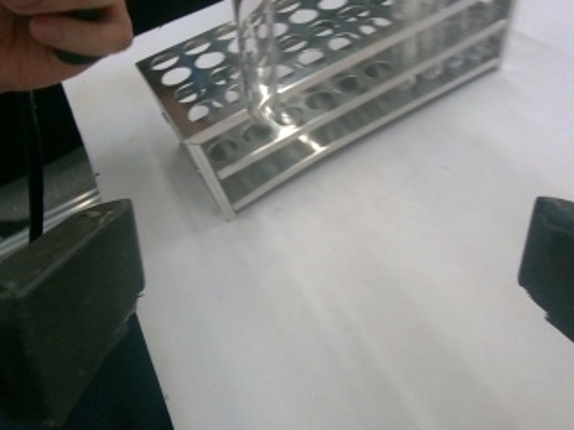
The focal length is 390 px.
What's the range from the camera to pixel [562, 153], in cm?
23.7 cm
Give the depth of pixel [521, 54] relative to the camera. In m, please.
0.303 m
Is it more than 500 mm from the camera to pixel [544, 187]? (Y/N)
N
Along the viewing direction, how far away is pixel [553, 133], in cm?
24.8 cm
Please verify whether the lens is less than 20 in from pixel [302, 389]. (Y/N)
Y
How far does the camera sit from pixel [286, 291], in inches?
8.7 in
